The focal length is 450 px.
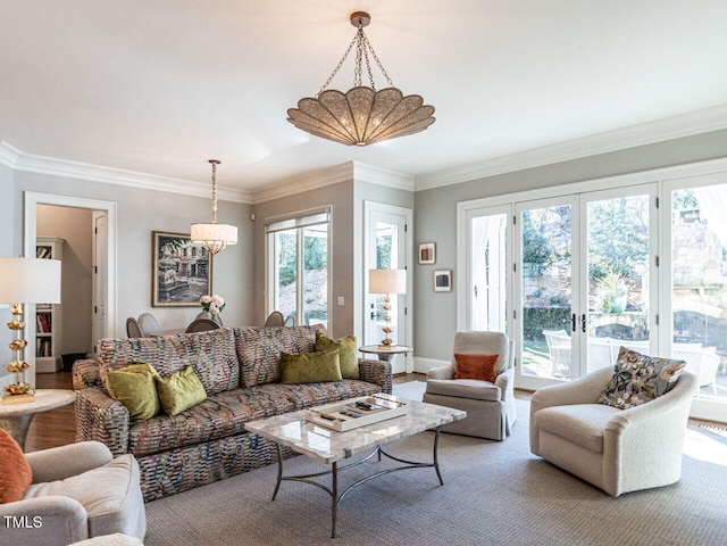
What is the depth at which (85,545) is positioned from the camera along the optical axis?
1266mm

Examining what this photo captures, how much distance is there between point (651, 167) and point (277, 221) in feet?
16.0

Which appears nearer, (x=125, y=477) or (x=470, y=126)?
(x=125, y=477)

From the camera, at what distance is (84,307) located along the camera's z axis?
24.4 feet

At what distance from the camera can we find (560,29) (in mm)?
2725

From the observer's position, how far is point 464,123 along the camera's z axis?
4.30 m

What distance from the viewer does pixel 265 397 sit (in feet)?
10.7

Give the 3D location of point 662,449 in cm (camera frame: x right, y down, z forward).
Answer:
(182, 108, 275)

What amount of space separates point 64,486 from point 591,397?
127 inches

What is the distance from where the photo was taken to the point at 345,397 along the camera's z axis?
11.9 ft

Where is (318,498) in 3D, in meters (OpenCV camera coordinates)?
(-0.26, 1.31, 2.63)

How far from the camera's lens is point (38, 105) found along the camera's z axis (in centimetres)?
384

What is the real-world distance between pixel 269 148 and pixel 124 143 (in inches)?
61.1

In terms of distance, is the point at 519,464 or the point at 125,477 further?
the point at 519,464

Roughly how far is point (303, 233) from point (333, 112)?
405cm

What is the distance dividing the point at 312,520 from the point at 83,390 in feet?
5.66

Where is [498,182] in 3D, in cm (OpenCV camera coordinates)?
(167, -112, 559)

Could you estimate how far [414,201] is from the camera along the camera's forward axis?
6.48 metres

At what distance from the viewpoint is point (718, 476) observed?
296 cm

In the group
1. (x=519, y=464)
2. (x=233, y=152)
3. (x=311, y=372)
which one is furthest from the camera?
(x=233, y=152)

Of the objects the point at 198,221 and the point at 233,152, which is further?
the point at 198,221

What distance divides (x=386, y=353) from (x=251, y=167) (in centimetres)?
312

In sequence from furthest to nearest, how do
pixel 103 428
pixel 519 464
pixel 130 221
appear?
1. pixel 130 221
2. pixel 519 464
3. pixel 103 428
